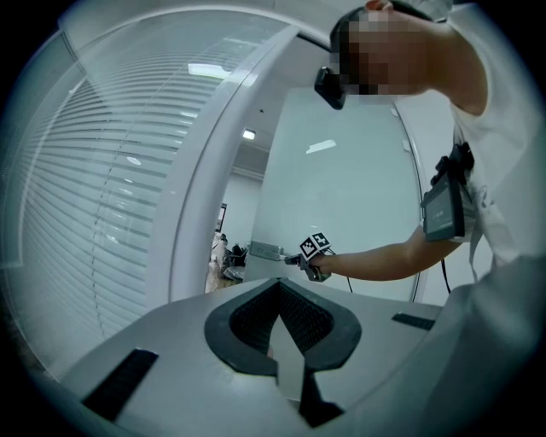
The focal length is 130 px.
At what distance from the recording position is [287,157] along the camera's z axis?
726 millimetres

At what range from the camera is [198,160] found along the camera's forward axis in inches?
6.23

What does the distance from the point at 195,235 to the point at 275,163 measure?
2.267 feet

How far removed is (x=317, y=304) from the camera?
6.3cm

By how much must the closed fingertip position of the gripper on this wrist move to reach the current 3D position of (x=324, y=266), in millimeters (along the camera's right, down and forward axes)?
(153, 106, 269)

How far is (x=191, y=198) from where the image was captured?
152 millimetres

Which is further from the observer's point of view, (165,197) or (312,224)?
(312,224)

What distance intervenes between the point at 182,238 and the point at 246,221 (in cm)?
298.5

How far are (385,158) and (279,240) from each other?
718 mm

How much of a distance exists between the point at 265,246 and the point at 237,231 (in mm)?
2482

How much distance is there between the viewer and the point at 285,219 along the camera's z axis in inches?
26.05

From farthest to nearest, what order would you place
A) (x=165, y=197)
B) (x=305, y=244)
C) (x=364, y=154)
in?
(x=364, y=154), (x=305, y=244), (x=165, y=197)

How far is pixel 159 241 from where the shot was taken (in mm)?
138

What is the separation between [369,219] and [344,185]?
0.205m

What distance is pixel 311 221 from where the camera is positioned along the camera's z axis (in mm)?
615

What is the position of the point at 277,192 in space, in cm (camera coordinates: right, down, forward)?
(2.0, -13.4, 70.3)

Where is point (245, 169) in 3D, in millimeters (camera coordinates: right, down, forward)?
(-741, -1223, 3170)

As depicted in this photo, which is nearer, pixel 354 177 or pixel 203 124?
pixel 203 124

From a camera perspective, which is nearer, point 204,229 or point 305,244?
point 204,229

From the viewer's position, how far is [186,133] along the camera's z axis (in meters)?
0.159

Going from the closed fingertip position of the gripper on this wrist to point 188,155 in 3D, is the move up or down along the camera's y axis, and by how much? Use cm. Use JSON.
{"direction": "up", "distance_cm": 14.2}

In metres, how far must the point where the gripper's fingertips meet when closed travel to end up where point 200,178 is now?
0.156

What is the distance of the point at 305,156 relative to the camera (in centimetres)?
69.2

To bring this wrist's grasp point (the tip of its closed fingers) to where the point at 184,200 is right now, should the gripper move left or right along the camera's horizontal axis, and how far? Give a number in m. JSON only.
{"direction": "left", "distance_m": 0.126}

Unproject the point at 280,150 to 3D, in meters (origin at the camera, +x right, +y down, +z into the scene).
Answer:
(0.039, -0.410, 0.746)

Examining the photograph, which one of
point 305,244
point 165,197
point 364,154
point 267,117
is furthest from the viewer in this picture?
point 267,117

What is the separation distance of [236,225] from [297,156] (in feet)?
8.383
